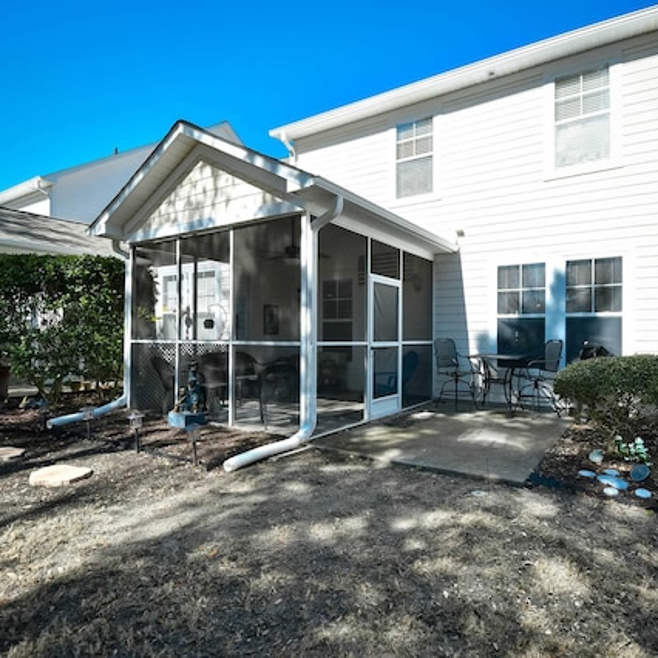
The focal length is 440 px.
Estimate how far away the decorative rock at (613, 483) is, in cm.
362.5
